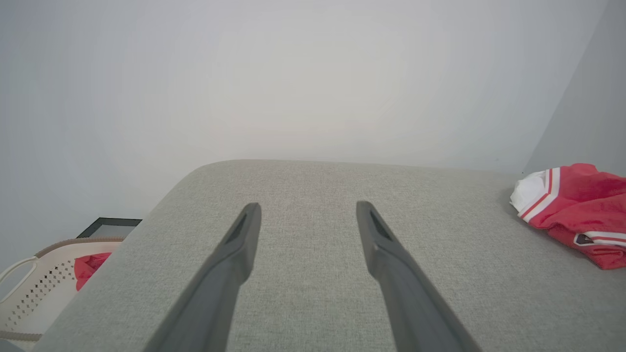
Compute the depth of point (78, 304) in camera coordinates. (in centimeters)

23.3 centimeters.

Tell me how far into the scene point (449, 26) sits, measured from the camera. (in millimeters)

532 millimeters.

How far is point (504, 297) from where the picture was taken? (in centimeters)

22.7 centimeters.

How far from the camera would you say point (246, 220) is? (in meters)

0.094 meters.

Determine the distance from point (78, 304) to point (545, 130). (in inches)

42.4 inches.

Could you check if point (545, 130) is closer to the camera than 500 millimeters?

No.

